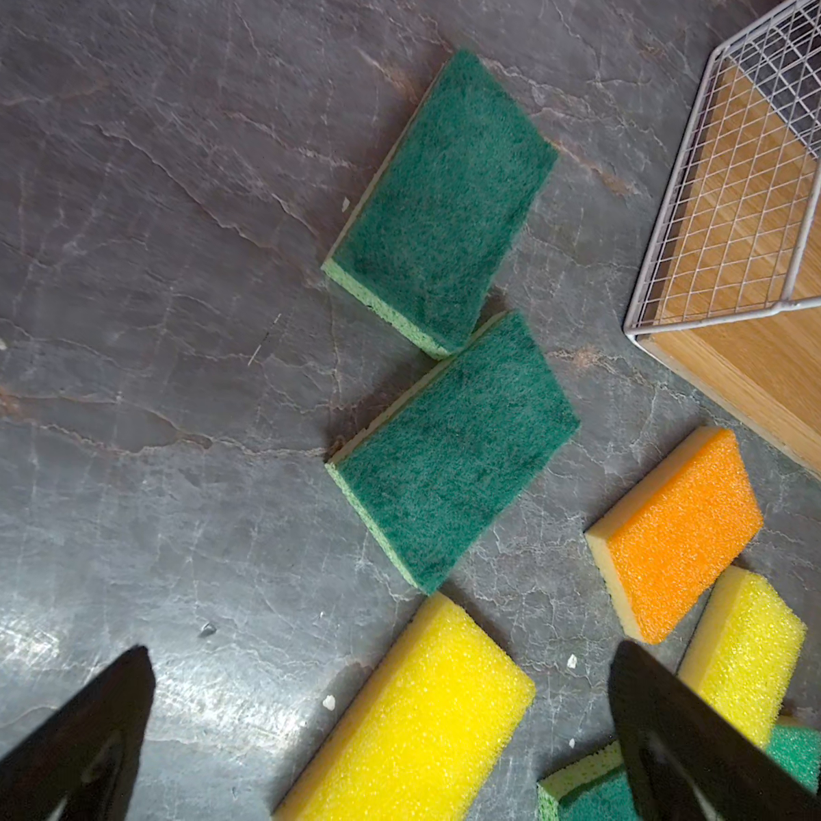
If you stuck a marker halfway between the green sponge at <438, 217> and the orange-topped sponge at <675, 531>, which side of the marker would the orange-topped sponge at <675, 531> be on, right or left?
right

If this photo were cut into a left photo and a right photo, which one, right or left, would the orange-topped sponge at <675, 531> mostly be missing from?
left

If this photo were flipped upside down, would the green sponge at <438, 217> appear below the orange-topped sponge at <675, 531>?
yes

